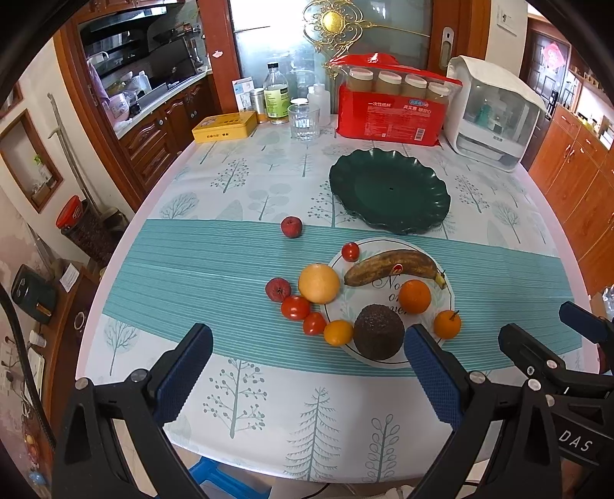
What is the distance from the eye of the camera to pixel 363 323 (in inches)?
9.99

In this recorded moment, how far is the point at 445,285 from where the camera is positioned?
308mm

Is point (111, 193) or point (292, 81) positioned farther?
point (111, 193)

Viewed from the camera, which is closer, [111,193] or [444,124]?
[444,124]

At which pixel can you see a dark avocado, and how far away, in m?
(378, 337), 0.242 m

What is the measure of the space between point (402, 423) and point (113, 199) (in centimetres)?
164.7

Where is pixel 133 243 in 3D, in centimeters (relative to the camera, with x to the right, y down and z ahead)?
(-36.2, -3.6, 40.1)

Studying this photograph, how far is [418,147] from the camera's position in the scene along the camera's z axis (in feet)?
1.755

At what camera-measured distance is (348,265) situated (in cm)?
34.6

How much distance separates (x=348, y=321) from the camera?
0.298 meters

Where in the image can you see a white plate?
[378, 246]

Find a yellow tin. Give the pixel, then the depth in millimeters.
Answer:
(225, 127), 561 millimeters

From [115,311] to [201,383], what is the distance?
224 mm

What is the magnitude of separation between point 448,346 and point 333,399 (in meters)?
0.171

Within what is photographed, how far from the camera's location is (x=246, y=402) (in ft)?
0.807

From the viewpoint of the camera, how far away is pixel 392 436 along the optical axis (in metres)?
0.211

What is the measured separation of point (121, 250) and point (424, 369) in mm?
543

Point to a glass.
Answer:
[304, 121]

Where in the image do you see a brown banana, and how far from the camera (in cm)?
(392,267), 30.9 cm

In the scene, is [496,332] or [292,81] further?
[292,81]

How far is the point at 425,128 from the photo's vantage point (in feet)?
1.595

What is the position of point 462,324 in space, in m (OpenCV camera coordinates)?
(0.229, 0.093, 0.281)

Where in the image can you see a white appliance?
(495, 111)
